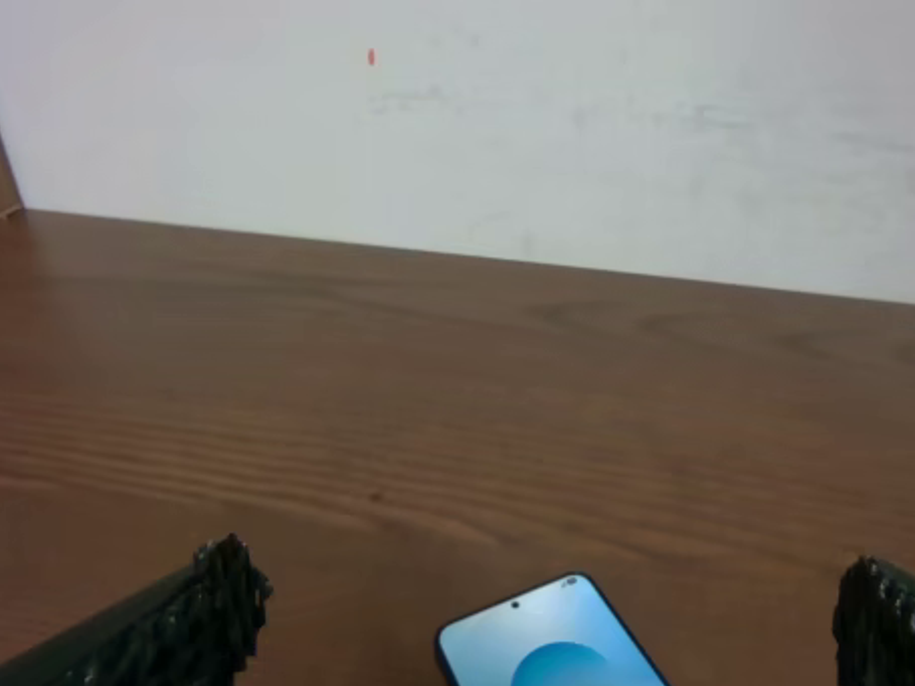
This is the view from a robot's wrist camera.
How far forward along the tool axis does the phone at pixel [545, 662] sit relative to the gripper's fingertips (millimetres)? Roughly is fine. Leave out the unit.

109

